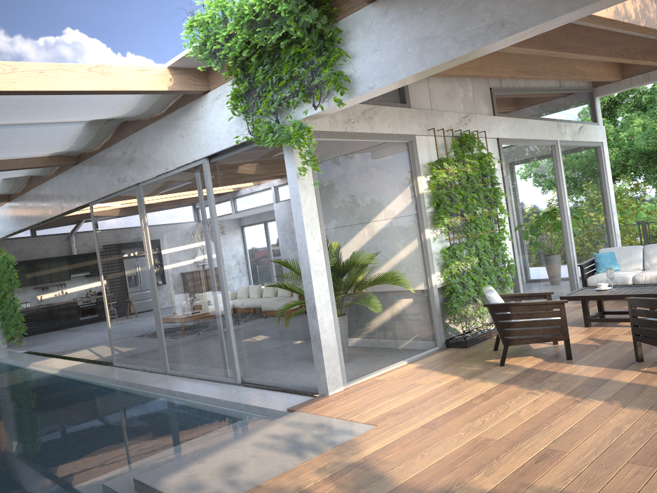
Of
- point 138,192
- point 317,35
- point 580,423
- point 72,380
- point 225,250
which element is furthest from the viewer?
point 72,380

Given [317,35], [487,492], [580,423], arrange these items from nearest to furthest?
[487,492]
[580,423]
[317,35]

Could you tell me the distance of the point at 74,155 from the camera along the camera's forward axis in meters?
9.52

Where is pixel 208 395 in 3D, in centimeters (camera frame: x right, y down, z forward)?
(-137, 170, 650)

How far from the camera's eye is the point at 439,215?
23.0 feet

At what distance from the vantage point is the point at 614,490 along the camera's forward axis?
9.78ft

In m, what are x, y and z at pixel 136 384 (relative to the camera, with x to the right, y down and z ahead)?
(-2.61, 1.87, 7.75)

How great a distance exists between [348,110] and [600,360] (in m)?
3.60

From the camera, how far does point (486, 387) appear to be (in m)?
5.13

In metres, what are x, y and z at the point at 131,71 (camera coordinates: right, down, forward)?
(-2.05, -1.81, 5.90)

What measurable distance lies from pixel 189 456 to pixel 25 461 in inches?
73.4

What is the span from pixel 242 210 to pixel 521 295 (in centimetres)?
329

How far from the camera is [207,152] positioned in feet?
21.9

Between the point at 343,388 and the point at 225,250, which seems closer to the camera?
the point at 343,388

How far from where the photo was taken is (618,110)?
18117mm

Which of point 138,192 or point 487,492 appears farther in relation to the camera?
point 138,192

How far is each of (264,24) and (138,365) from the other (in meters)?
5.78

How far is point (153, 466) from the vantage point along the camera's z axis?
15.1 ft

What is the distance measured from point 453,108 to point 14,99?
526 cm

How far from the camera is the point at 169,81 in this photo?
619cm

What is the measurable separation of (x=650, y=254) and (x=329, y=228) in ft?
18.1

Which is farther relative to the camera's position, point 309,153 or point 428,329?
point 428,329

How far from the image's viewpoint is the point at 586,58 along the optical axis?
25.0 feet
